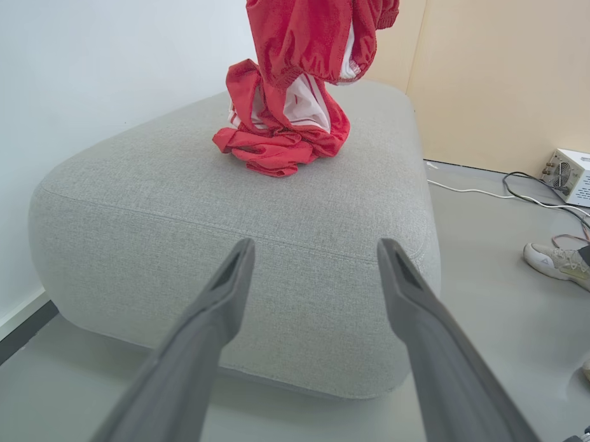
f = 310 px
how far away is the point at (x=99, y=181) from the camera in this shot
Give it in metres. That's 0.395 m.
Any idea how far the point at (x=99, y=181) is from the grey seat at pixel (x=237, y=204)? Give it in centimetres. Around 18.0 cm.
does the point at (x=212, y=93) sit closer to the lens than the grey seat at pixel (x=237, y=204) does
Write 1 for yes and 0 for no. 0
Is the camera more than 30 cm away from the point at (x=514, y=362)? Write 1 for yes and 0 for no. 1
